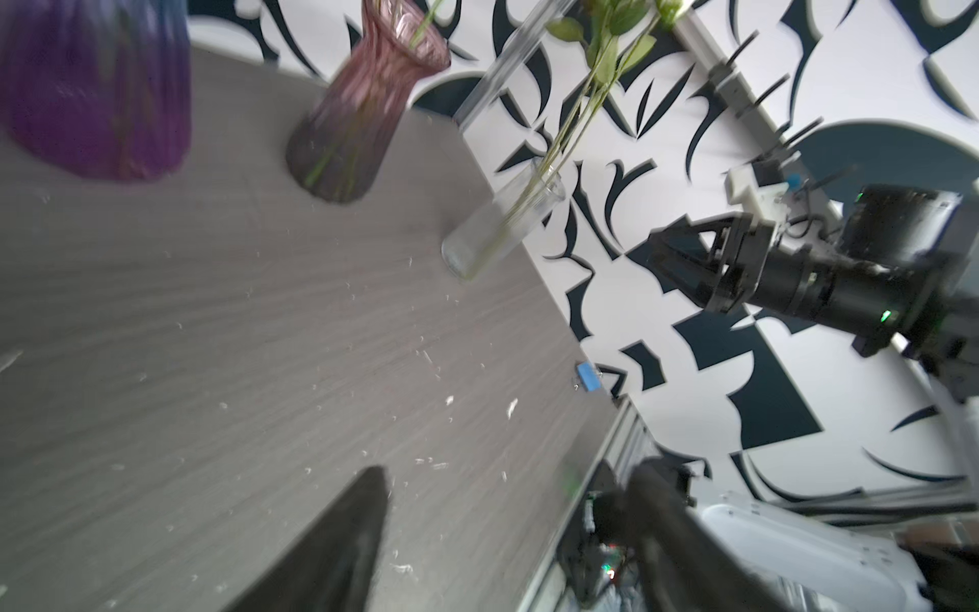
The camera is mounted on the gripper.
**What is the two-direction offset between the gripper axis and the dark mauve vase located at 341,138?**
Shift 17.6 cm left and 6.0 cm up.

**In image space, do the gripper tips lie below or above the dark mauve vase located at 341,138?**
In the picture, the gripper tips are below the dark mauve vase located at 341,138.

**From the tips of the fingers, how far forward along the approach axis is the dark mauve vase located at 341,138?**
35.8 cm.

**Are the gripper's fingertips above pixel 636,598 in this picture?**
Yes.

